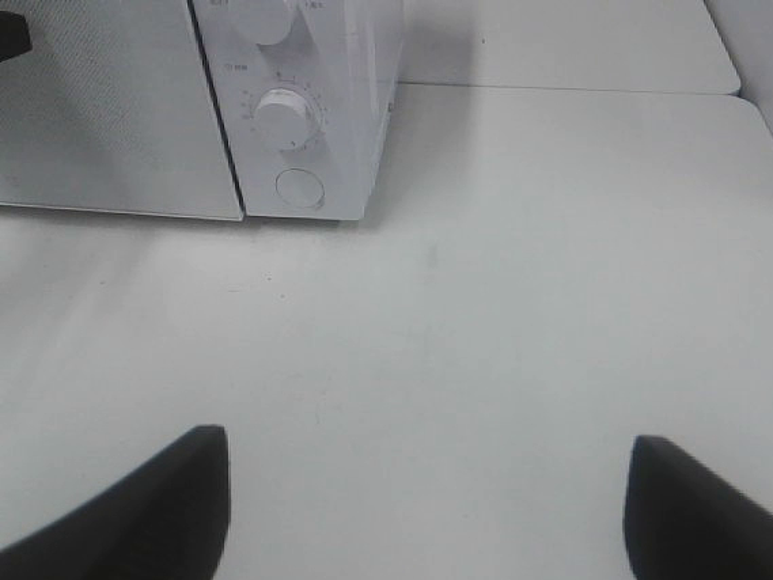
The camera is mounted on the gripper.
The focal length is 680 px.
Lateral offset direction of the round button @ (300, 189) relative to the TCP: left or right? My answer: left.
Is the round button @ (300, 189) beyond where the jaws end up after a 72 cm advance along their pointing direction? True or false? False
